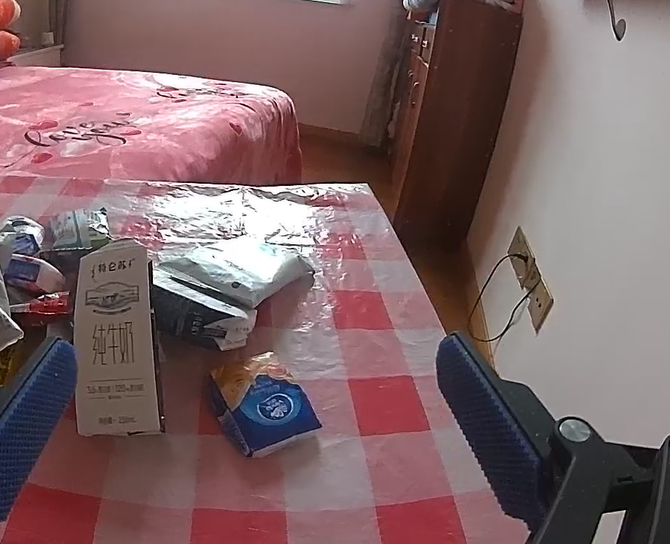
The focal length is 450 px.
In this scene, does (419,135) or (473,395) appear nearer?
(473,395)

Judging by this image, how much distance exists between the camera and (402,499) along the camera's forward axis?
0.838 ft

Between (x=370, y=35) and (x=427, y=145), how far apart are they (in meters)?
1.200

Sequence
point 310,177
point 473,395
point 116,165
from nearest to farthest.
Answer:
point 473,395 → point 116,165 → point 310,177

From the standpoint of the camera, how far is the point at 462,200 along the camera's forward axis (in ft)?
5.354

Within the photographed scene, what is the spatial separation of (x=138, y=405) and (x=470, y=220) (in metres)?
1.596

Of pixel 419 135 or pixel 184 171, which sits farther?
pixel 419 135

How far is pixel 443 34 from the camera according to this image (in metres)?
1.311

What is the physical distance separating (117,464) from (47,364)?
0.192 m

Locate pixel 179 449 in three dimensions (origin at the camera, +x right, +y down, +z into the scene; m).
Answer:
(-0.094, 0.117, 0.256)

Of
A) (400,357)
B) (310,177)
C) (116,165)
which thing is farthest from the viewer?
(310,177)

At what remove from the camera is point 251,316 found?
0.333 m

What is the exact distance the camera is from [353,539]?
22.8 centimetres

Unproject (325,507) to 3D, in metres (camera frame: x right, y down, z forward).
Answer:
(0.000, 0.144, 0.244)

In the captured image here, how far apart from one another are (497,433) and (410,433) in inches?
9.23

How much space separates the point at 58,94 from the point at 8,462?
1.612m

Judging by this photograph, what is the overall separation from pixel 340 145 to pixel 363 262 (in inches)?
89.08

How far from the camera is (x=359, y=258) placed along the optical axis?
0.487 meters

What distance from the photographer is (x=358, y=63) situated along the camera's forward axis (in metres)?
2.410

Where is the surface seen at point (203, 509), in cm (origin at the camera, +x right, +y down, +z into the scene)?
(-7.0, 14.2, 22.5)

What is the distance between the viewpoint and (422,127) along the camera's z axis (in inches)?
59.14

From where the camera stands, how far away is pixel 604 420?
1.985ft

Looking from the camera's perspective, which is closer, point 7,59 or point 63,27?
point 7,59
